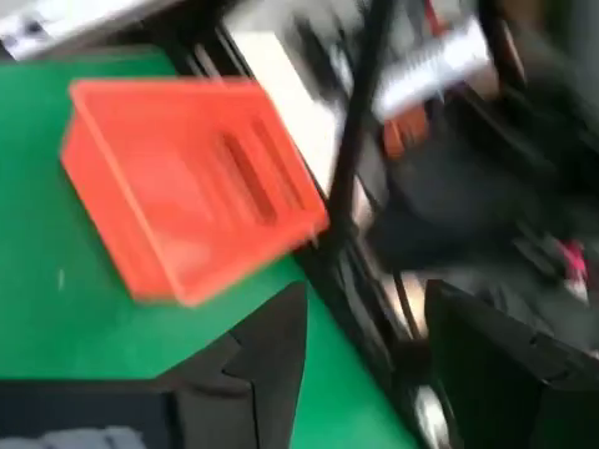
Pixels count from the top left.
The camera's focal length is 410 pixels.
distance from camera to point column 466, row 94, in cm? Its depth is about 14 centimetres.
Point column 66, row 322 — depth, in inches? Somewhere near 8 inches.
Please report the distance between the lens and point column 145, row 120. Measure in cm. About 24 centimetres from the camera.
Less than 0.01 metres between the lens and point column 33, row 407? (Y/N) N
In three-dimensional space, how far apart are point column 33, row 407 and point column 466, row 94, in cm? Approximately 15 centimetres.
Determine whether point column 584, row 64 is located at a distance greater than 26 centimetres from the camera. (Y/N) N
